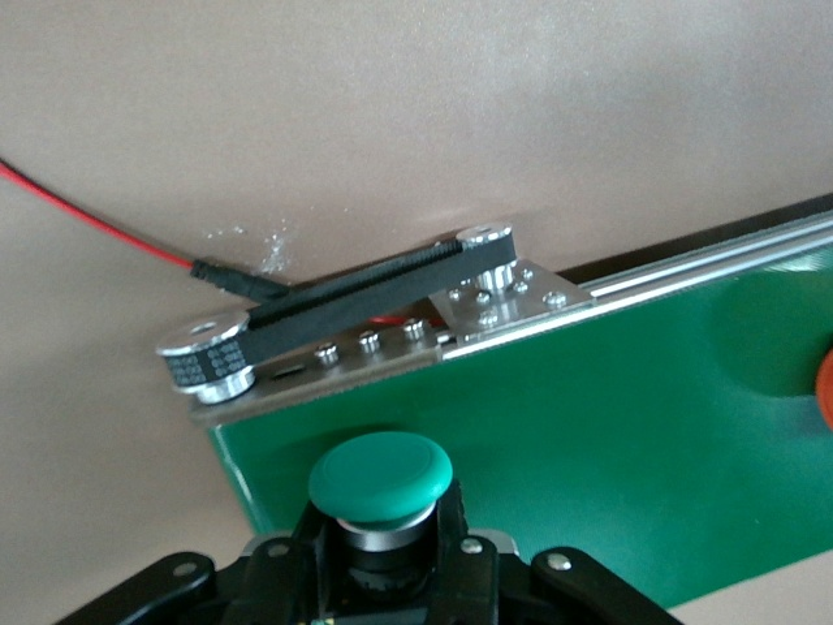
> What's the camera's distance to the green button, in centimetres? Digits only.
13.0
> I'm about to grab the green button. How wide is it, in centimetres? Digits only.
3.8
